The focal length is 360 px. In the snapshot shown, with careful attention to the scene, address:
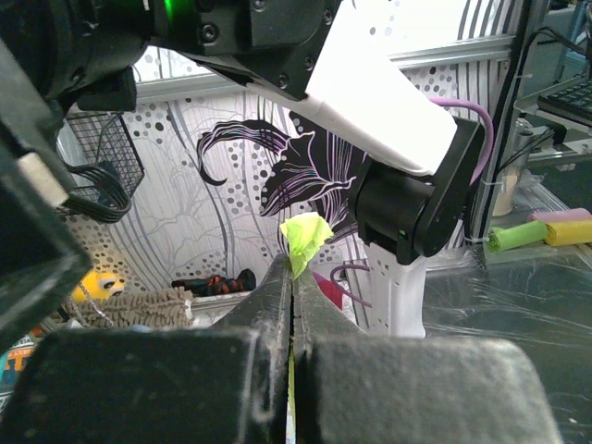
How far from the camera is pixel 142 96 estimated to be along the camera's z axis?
614 millimetres

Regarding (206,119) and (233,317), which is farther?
(206,119)

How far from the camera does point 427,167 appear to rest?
0.930 ft

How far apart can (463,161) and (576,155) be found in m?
1.153

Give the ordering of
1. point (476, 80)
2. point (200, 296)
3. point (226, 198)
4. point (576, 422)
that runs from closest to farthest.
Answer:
point (576, 422) → point (476, 80) → point (226, 198) → point (200, 296)

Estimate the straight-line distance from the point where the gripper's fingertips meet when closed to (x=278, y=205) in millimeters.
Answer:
630

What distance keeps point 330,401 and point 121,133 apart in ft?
2.354

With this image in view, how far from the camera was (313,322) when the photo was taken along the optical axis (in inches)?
3.31

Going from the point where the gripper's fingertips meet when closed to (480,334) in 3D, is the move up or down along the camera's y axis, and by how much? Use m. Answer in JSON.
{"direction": "down", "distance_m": 0.184}

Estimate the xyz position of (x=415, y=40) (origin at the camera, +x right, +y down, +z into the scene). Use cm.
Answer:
(19.5, -30.6, 58.1)

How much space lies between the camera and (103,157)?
65.0cm

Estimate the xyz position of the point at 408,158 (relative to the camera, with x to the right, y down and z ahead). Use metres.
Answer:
(0.084, -0.052, 0.269)

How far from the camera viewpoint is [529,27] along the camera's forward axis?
562 millimetres

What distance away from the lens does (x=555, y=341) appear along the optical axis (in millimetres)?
646

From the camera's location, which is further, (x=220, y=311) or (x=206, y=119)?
(x=220, y=311)

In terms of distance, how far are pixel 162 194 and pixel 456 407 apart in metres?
0.780

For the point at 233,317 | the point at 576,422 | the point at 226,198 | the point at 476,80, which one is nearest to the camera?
the point at 233,317

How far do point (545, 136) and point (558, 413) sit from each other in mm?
457

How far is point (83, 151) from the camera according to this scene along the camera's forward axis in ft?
2.096

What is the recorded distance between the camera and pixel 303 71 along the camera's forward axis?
0.606 ft

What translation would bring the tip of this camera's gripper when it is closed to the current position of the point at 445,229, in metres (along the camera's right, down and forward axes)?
(0.129, -0.014, 0.156)

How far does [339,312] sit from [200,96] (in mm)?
619

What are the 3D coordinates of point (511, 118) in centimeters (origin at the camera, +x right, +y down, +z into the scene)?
(39.9, -20.2, 65.8)

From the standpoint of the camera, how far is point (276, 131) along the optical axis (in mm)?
673

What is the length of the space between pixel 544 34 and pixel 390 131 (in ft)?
1.702

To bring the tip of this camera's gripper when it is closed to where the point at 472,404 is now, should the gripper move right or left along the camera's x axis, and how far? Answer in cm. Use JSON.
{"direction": "right", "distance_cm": 1.7}

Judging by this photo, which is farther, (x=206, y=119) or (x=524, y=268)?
(x=524, y=268)
